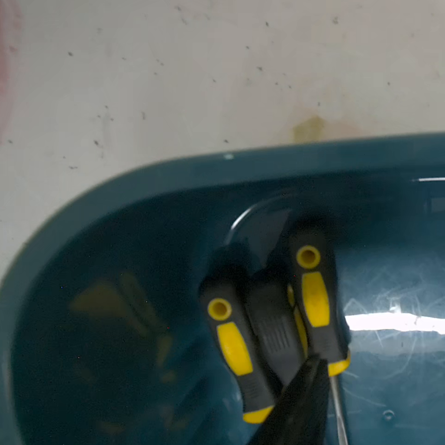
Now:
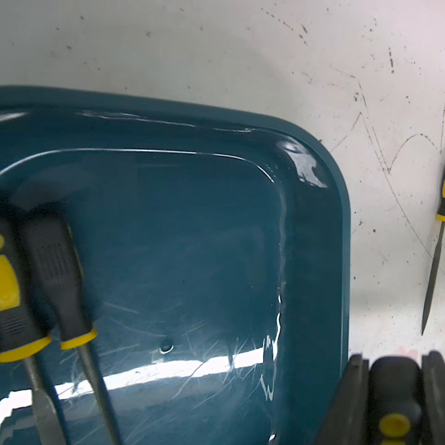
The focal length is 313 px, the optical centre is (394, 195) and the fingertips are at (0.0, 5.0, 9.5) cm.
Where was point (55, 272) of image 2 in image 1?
[278, 346]
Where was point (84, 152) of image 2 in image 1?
[292, 198]
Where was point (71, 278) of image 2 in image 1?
[293, 351]
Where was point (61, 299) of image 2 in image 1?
[285, 373]
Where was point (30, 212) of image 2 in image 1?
[259, 268]
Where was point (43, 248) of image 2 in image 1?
[266, 321]
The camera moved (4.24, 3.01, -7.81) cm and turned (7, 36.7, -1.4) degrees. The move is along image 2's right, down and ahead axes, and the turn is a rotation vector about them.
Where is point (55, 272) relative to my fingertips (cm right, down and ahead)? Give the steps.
Match in image 1: (278, 346)
Lens distortion: small
Corrected for the turn = (278, 346) rotated by (-7, -36.7, 1.4) degrees = (-144, 536)
Shift in y = 536 - 272 = 264 px
Pixels from centre = 536 - 195 = 341 px
Depth = (focal length × move down - pixels from centre × move ahead) / shift = (313 × 3.01 - 341 × (-7.81)) / 264 = (942.13 - (-2663.21)) / 264 = 3605.34 / 264 = 13.7 cm
Right of the camera ≈ -14.9 cm
Down from the camera ≈ 3.2 cm
Offset = (right, down, depth) - fingertips = (-14.9, 3.2, 13.7) - (0.0, 5.0, 9.5) = (-14.9, -1.8, 4.2) cm
Between the fingers? no
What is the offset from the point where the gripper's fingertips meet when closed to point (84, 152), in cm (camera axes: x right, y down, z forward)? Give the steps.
Match in image 1: (292, 198)
Lens distortion: small
Corrected for the turn = (292, 198) rotated by (-7, -36.7, 1.4) degrees = (-54, 245)
Shift in x = -54 - 84 = -138 px
Pixels from centre = -54 - 394 = -448 px
Depth = (focal length × move right - pixels from centre × move ahead) / shift = (313 × 4.24 - (-448) × (-7.81)) / (-138) = (1327.12 - 3498.88) / (-138) = -2171.76 / (-138) = 15.7 cm
Right of the camera ≈ -15.6 cm
Down from the camera ≈ -2.0 cm
Offset = (right, down, depth) - fingertips = (-15.6, -2.0, 15.7) - (0.0, 5.0, 9.5) = (-15.6, -7.0, 6.2) cm
Between the fingers? no
